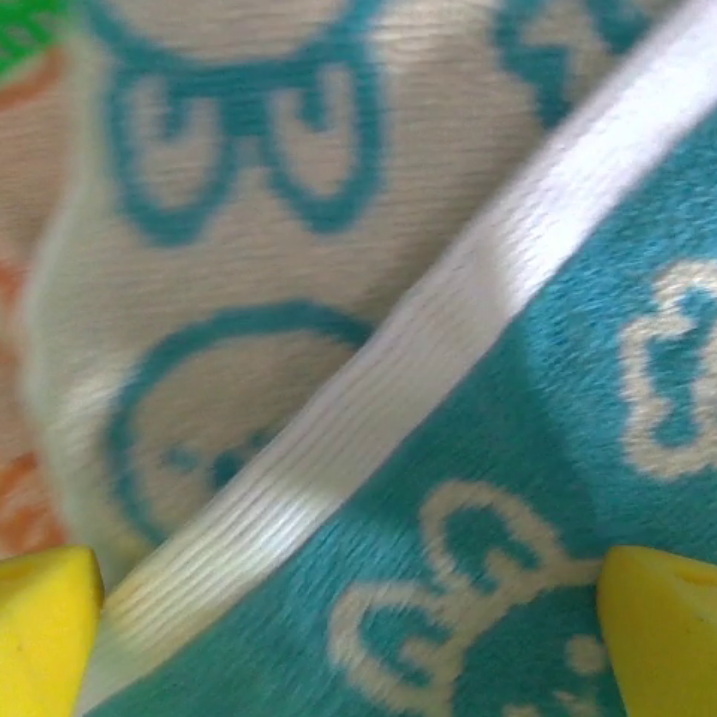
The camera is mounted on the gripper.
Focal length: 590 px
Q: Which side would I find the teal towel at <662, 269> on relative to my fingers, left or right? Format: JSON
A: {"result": "right"}
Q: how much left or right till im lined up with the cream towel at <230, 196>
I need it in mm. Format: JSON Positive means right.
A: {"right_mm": -18}
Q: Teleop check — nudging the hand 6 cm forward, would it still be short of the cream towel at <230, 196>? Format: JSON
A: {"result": false}
